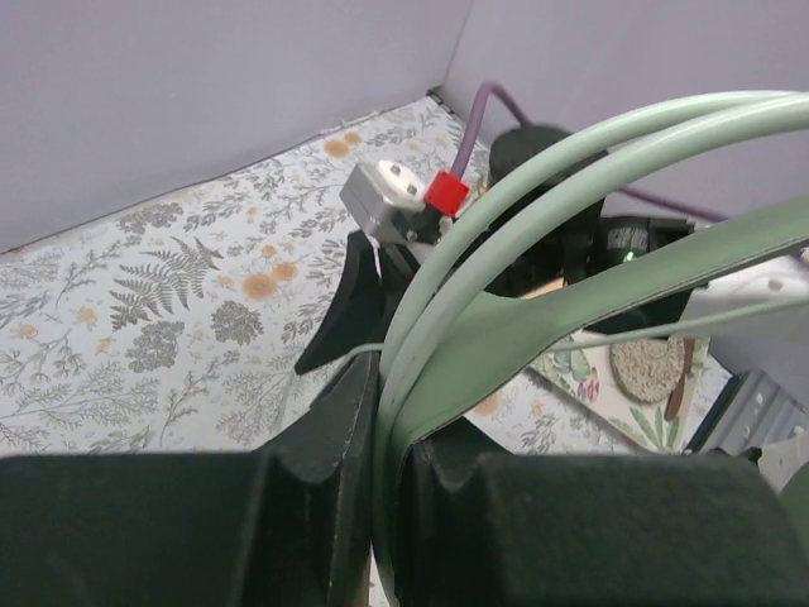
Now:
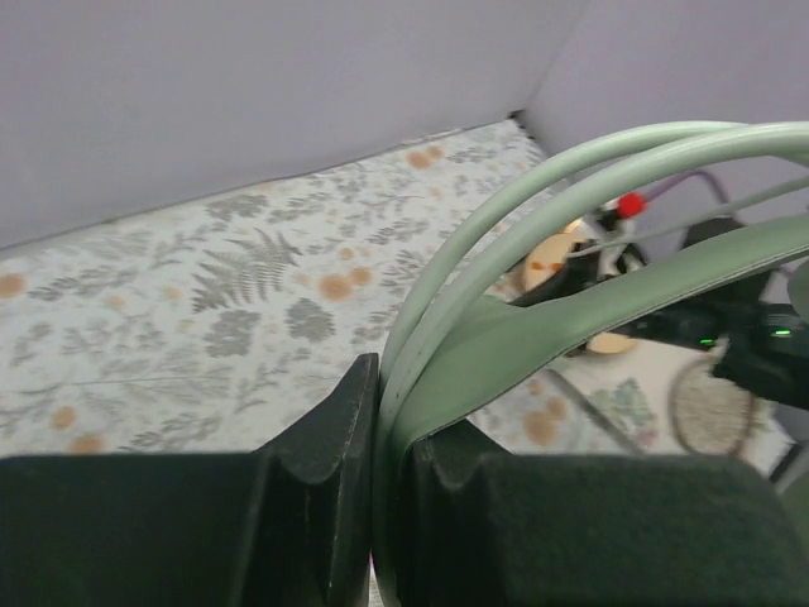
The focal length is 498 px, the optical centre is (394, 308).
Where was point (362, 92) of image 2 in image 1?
[263, 86]
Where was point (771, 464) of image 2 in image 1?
[714, 401]
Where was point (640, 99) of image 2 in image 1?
[546, 61]
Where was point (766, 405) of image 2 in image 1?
[701, 344]
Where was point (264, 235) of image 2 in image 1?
[181, 243]
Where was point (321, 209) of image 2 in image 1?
[239, 209]
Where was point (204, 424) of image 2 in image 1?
[134, 441]
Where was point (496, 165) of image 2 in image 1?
[417, 143]
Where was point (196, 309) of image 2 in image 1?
[115, 326]
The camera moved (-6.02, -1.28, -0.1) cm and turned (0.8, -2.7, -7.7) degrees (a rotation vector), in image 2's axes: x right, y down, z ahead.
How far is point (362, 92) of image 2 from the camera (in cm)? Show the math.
Same point in image 1: (263, 86)
Lens distortion: small
Corrected for the turn = (263, 86) rotated by (-0.8, 2.7, 7.7) degrees = (318, 83)
Parallax in x = 318 - 362 = -44 px
Pixels from centre = 318 - 394 = -76 px
Depth = (focal length * move right - pixels from centre * move ahead) / parallax = (498 * (-6.02) - (-76) * (-0.1)) / (-44) = (-2997.96 - 7.6) / (-44) = -3005.56 / (-44) = 68.3 cm
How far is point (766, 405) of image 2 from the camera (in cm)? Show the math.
Same point in image 1: (701, 344)
Lens distortion: small
Corrected for the turn = (701, 344) rotated by (-0.8, 2.7, 7.7) degrees = (726, 396)
Parallax in x = 726 - 766 = -40 px
Pixels from centre = 726 - 394 = 332 px
Depth = (focal length * move right - pixels from centre * move ahead) / parallax = (498 * (-6.02) - 332 * (-0.1)) / (-40) = (-2997.96 - (-33.2)) / (-40) = -2964.76 / (-40) = 74.1 cm
